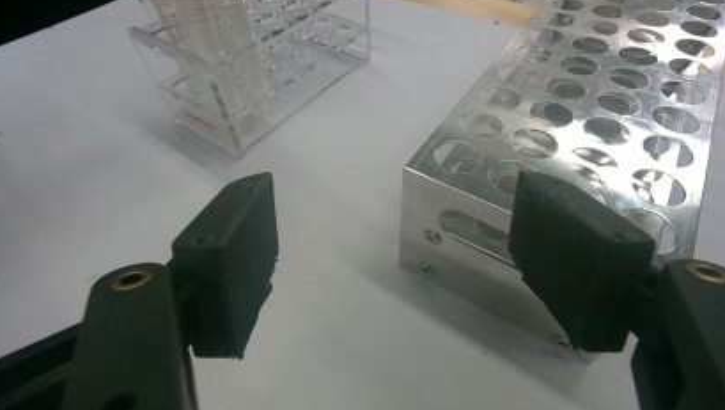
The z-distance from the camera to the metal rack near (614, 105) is 0.174 metres.
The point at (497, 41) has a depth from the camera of 0.357 metres.
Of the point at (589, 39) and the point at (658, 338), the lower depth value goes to the point at (658, 338).
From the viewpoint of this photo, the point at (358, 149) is 0.271 metres away.
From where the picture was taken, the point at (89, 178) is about 0.266 metres away.
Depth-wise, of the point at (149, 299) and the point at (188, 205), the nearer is the point at (149, 299).
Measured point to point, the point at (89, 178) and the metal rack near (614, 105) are 0.319 metres apart.
